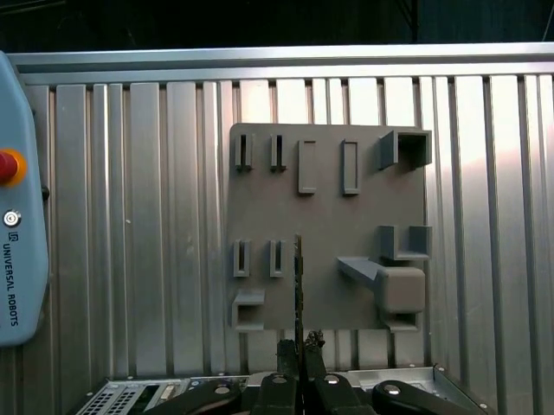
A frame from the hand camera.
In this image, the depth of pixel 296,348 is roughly 14.7 centimeters.
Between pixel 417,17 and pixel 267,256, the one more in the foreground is pixel 267,256.
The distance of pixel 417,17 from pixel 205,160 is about 109.4 centimeters.
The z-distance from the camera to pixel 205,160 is 36.7 centimeters.
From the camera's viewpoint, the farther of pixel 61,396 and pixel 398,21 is pixel 398,21.
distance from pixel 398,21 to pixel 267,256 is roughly 121.1 centimeters
